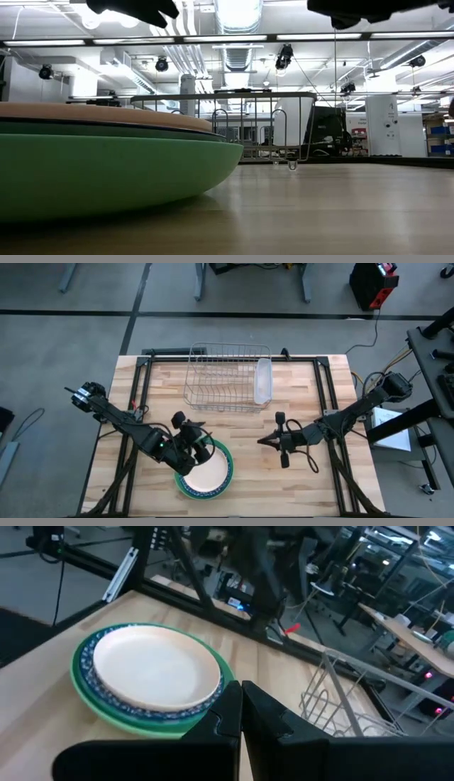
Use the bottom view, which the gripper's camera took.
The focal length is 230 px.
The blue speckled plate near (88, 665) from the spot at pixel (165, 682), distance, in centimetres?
10.1 centimetres
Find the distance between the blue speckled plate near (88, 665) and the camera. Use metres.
0.299 metres
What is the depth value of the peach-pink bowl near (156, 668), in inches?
13.2 inches
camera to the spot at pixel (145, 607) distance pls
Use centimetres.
56.9 centimetres
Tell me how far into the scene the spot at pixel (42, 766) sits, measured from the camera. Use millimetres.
229 millimetres
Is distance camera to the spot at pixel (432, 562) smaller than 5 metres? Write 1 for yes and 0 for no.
1
